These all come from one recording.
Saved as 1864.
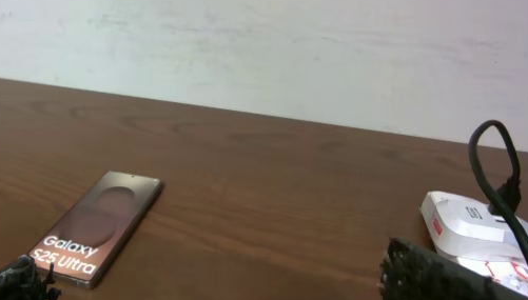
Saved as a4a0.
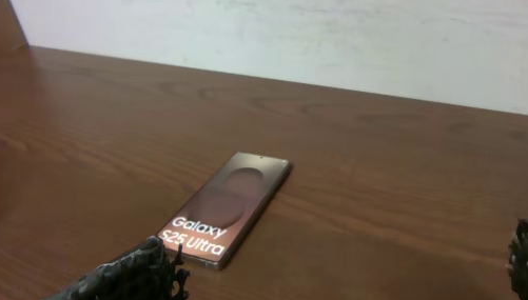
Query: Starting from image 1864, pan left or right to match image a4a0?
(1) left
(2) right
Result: 1
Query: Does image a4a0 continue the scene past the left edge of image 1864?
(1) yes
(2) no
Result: 1
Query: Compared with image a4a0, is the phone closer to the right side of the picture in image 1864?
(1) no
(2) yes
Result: 1
